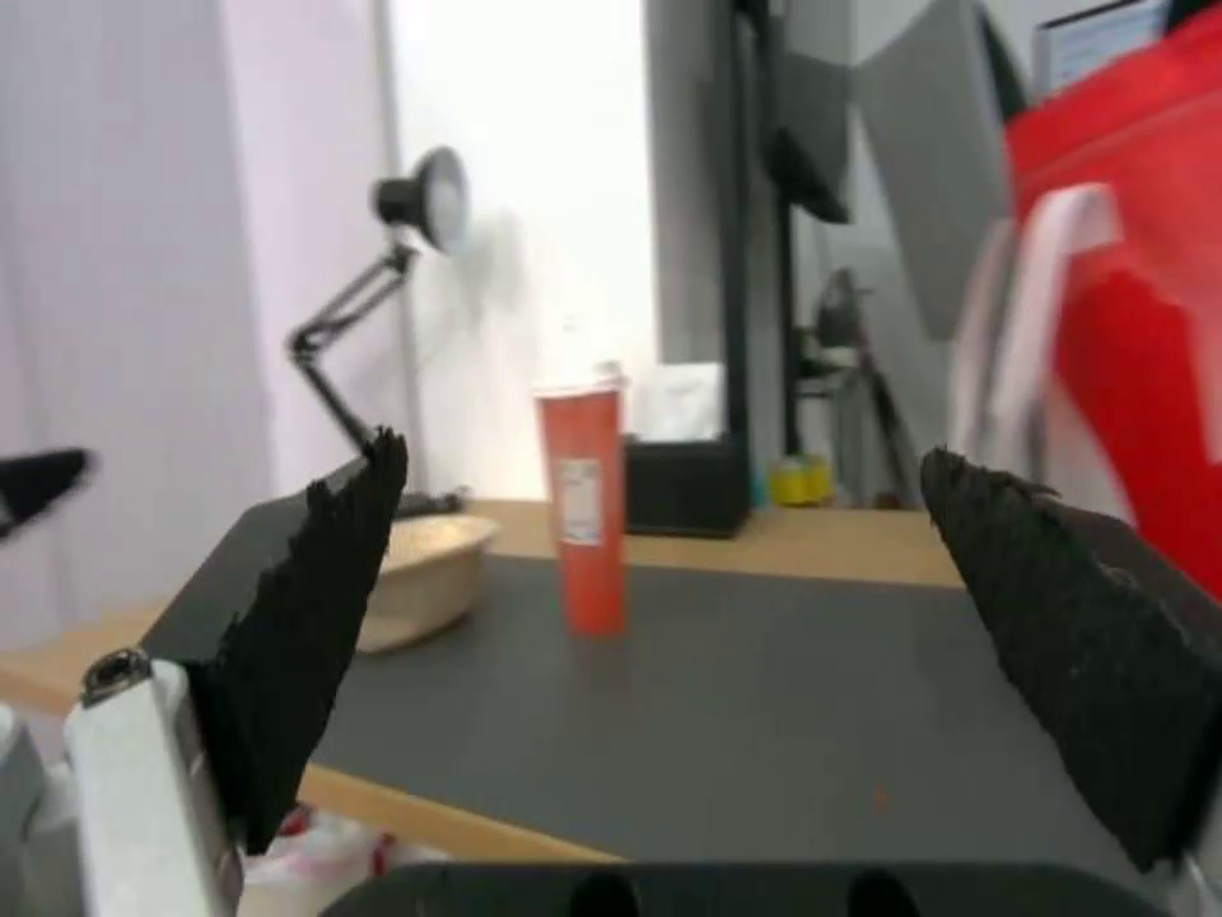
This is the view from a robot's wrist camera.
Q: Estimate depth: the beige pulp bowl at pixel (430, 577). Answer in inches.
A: 23in
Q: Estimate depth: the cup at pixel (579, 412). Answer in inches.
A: 21in
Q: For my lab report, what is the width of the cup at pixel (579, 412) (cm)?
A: 7cm
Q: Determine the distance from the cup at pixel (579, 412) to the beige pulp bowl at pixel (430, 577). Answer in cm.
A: 18cm
